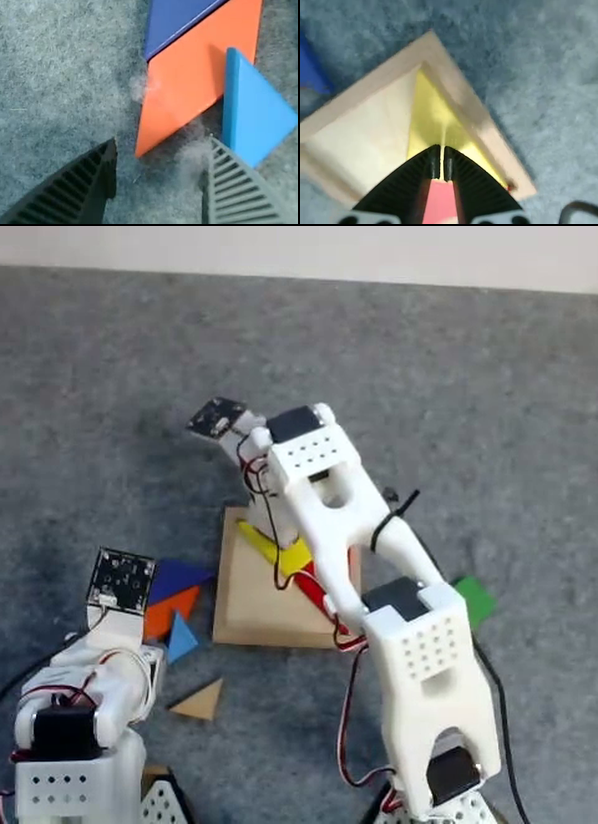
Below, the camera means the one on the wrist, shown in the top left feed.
Q1. How far does the camera sit from pixel 193,65?
A1. ~12.6 cm.

Q2. depth of the light blue triangle seen at 254,114
A2. ~11.8 cm.

Q3. closer one? pixel 76,92 / pixel 229,86
A3. Pixel 229,86.

Q4. Estimate how far from the lens pixel 8,76 is.
A4. ~14.3 cm.

Q5. what depth is pixel 12,49 at
A5. ~14.4 cm.

